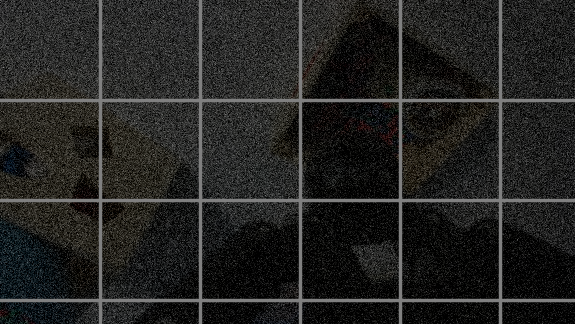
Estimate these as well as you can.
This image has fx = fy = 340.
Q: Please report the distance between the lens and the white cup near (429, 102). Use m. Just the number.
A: 0.264
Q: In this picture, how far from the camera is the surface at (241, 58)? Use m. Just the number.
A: 0.303
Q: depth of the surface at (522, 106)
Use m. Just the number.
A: 0.316
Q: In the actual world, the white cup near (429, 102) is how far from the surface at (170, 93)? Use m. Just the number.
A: 0.228
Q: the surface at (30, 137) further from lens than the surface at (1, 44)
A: no
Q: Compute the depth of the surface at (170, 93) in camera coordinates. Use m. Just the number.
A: 0.322
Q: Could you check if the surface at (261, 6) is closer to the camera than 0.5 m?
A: yes
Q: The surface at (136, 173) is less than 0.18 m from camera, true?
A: no
